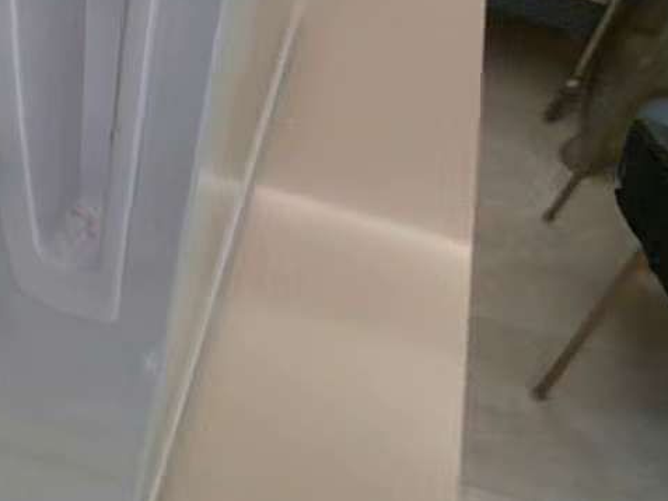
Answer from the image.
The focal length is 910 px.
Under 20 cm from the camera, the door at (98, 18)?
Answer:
Yes.
